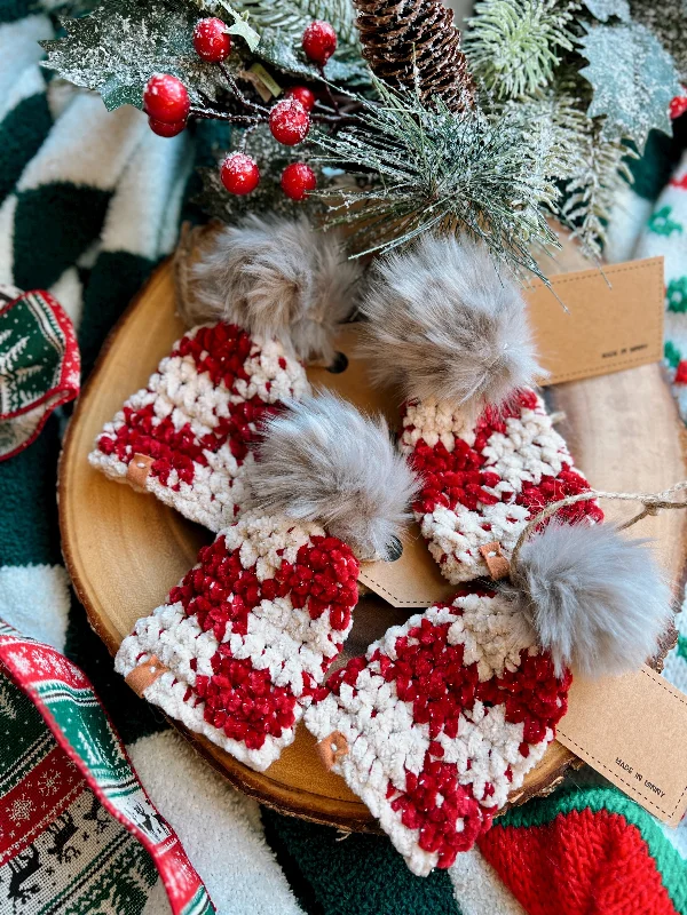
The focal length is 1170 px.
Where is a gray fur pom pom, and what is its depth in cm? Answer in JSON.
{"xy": [448, 326], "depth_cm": 37.7}
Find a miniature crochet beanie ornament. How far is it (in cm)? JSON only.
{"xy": [274, 583], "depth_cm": 37.5}
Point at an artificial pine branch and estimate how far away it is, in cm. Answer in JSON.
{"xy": [442, 176], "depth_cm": 37.4}
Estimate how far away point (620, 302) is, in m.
0.437
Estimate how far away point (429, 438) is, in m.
0.395
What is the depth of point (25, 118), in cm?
47.8
